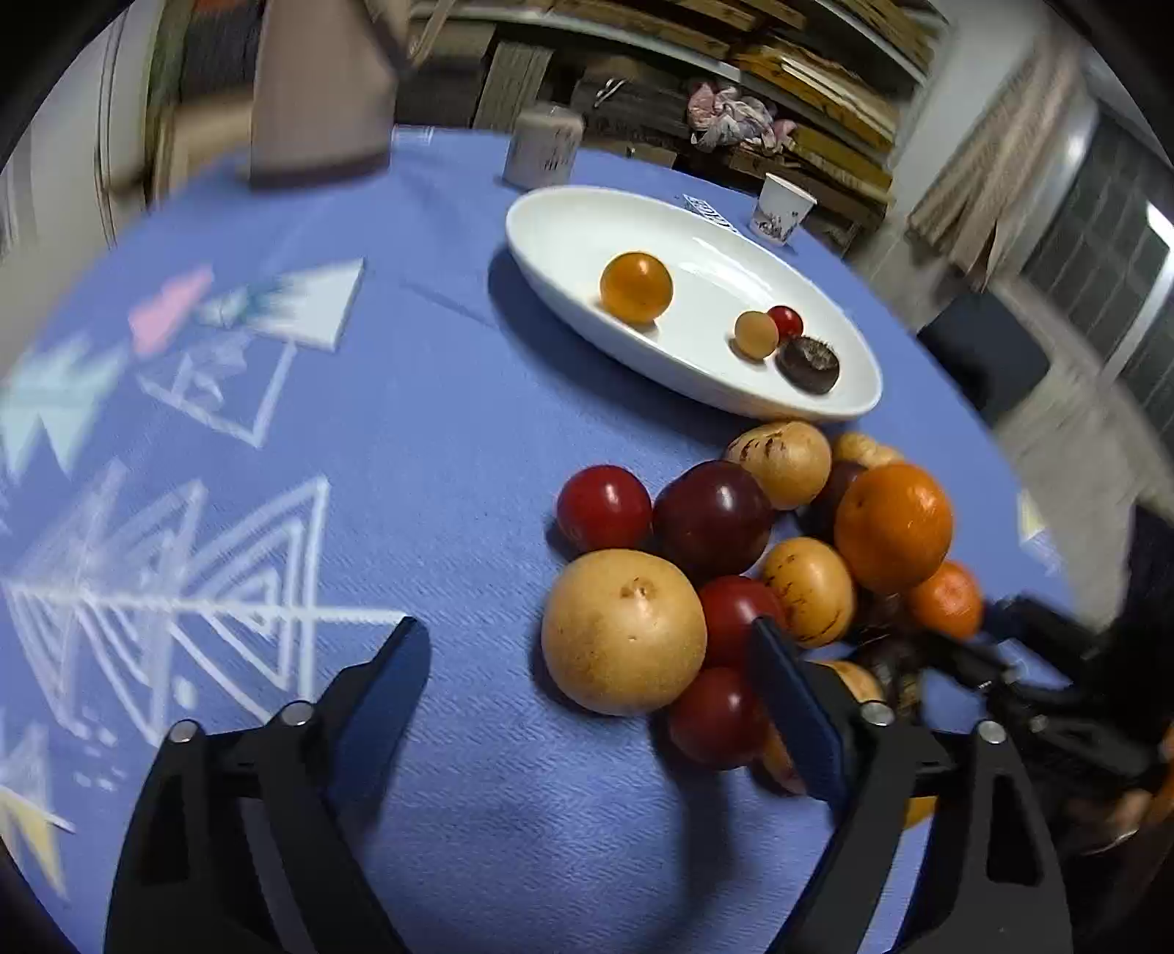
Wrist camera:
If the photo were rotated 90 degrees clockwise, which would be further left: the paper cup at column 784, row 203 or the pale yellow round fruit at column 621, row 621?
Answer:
the pale yellow round fruit
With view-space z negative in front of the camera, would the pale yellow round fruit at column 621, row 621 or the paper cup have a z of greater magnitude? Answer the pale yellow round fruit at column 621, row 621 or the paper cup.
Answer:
the paper cup
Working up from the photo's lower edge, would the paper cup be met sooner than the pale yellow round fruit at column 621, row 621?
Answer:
no
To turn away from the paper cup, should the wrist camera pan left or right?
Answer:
left
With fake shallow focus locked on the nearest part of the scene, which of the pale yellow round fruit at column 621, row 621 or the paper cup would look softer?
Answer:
the paper cup
